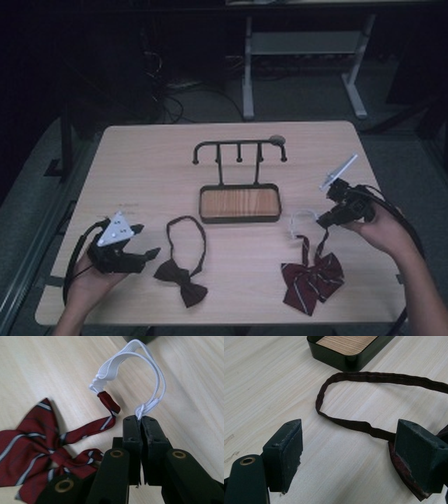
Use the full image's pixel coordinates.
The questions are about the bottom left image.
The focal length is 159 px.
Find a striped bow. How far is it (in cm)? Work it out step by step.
Location: (30, 445)
Edge pixels: (35, 406), (69, 472)
Size in the image = sqrt((69 - 35)**2 + (472 - 406)**2) = 74 px
Physical size ~ 8.3 cm
Distance from the camera = focal length * physical size / size in the image = 159 * 8.3 / 74 = 17.8 cm
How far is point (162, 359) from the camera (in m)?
0.178
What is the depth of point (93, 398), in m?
0.181
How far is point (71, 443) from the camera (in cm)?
17.6
